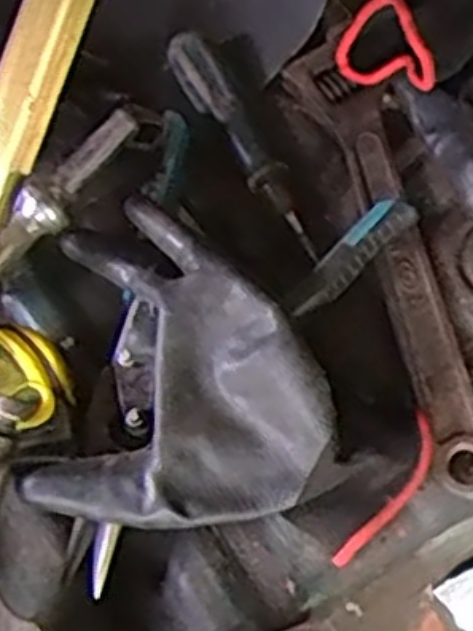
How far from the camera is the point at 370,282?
47.5 centimetres

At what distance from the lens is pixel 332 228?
0.509 m

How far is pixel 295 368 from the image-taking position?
42.0cm

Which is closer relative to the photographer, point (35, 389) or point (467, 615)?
point (35, 389)

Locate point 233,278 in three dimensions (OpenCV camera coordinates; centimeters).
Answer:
(-0.1, -1.7, 43.2)

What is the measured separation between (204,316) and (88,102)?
17.9 centimetres

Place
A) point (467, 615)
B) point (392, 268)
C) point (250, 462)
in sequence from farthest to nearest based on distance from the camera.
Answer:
point (467, 615)
point (392, 268)
point (250, 462)

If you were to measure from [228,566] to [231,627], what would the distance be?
2.6cm

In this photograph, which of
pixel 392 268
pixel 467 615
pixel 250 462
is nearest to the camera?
pixel 250 462

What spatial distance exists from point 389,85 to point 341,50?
39mm

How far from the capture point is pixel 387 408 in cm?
46.9

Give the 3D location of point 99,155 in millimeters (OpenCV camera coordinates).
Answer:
(-68, -80, 483)

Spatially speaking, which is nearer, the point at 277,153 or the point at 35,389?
the point at 35,389

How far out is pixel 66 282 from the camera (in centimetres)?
52.2

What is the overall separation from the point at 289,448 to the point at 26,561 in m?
0.138

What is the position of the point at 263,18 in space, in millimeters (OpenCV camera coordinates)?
(16, -175, 560)

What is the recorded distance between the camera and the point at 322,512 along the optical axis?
434 mm

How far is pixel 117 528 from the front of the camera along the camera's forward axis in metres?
0.439

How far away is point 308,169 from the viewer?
51.5 cm

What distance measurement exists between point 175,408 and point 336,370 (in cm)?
8.4

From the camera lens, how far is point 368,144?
505mm

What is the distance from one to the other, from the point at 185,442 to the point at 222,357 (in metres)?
0.040

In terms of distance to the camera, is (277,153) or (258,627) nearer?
(258,627)
